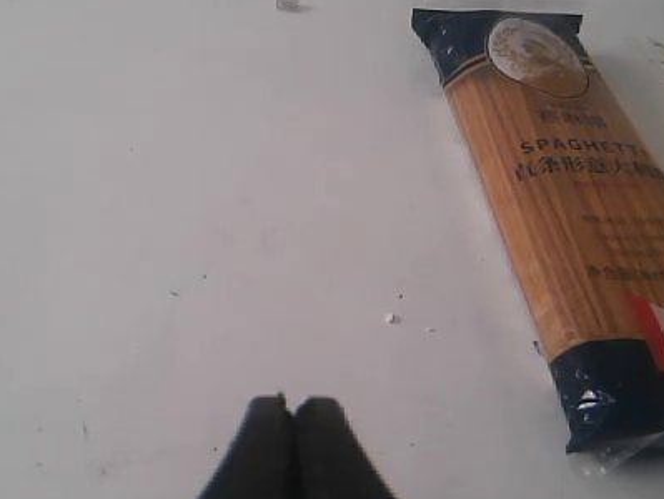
- the spot at pixel (569, 95) distance to camera: 0.430 metres
- the worktop at (4, 210) camera distance: 0.377 metres
- relative depth the spot at pixel (17, 108) wrt the spot at pixel (102, 378): 0.123 metres
